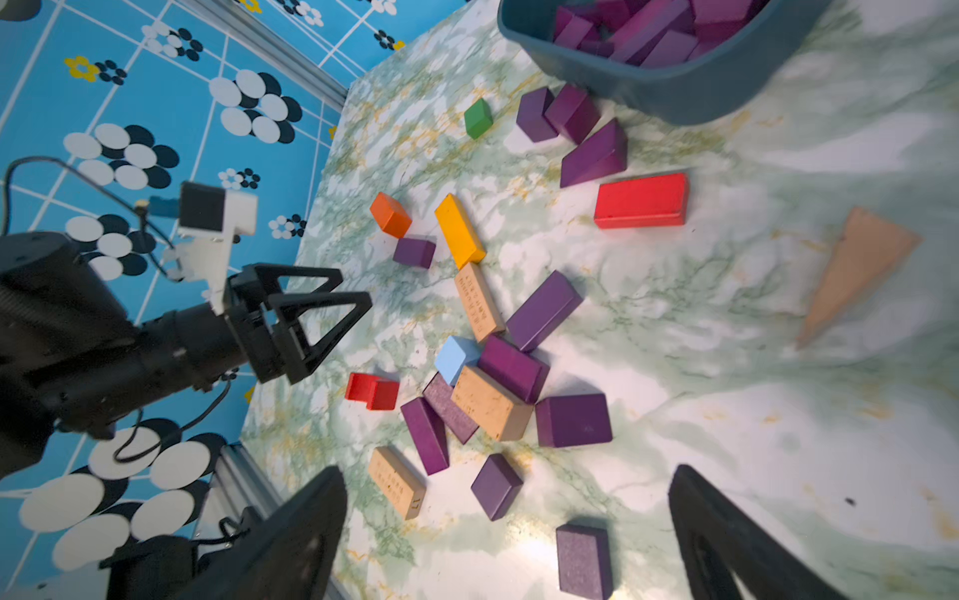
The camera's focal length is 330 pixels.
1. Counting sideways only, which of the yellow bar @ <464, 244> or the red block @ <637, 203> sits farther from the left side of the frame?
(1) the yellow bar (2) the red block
2
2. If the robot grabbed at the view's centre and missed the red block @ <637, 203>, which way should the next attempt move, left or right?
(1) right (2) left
1
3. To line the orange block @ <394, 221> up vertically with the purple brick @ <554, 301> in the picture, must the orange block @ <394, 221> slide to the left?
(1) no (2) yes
1
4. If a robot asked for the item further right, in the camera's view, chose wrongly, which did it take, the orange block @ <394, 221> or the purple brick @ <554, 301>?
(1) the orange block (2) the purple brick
1
